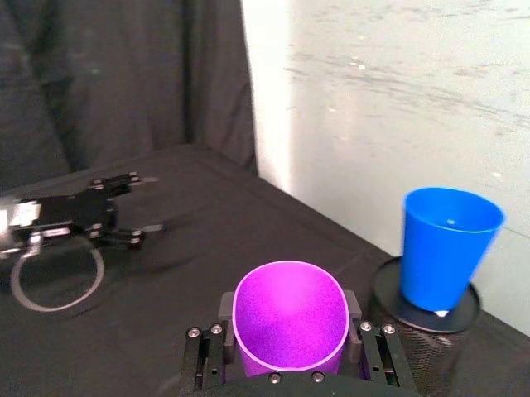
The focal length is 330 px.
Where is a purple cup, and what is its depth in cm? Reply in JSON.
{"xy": [290, 314], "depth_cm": 17.1}
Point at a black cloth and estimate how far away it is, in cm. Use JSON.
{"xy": [230, 223], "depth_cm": 53.9}
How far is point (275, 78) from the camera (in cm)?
99.0
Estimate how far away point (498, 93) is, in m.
0.51
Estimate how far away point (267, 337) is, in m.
0.17
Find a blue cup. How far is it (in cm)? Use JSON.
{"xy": [439, 269], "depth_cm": 22.4}
